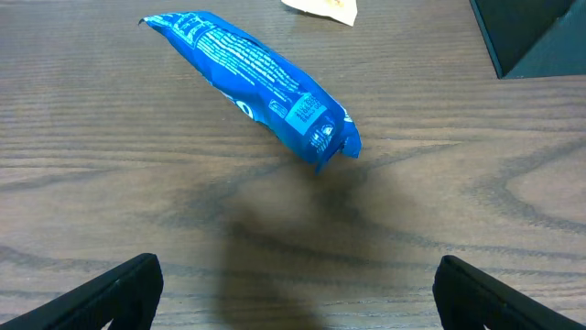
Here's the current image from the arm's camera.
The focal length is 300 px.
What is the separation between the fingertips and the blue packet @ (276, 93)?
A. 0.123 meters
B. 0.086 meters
A. 0.123 meters
